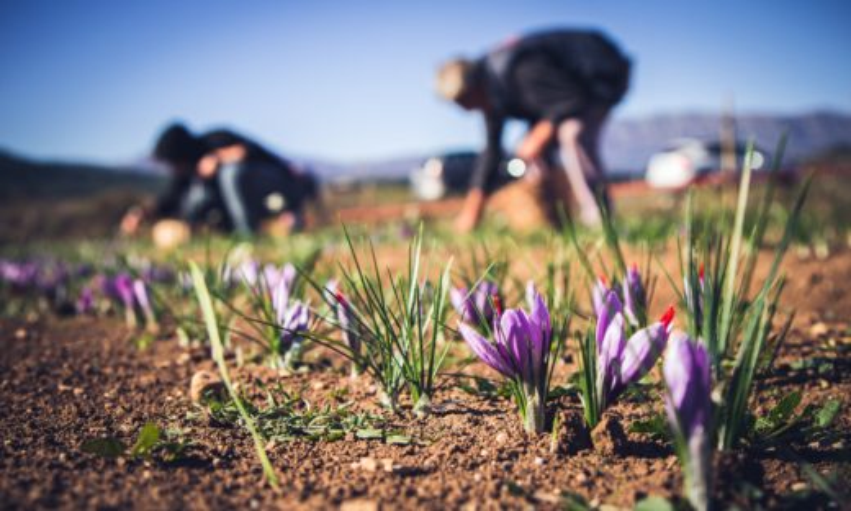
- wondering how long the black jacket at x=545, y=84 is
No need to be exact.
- 77 cm.
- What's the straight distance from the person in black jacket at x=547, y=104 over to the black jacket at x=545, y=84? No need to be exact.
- 10 cm.
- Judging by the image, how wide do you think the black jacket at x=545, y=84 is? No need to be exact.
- 47 cm.
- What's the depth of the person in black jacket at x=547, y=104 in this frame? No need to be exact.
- 326 cm.
